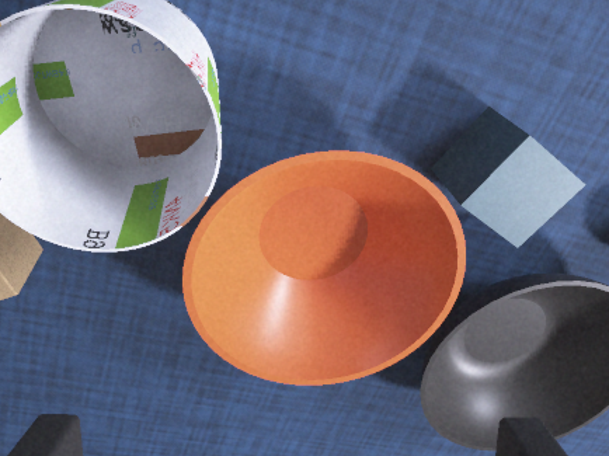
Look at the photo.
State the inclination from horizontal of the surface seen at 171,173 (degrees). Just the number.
88

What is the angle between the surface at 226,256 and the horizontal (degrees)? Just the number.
51

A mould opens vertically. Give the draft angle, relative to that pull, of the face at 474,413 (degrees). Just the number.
36

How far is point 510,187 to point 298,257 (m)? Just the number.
0.116

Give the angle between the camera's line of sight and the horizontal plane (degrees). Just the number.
59

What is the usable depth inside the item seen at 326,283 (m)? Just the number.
0.045

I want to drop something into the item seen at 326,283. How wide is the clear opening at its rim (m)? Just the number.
0.128

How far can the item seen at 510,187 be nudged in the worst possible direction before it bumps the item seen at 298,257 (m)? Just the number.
0.007

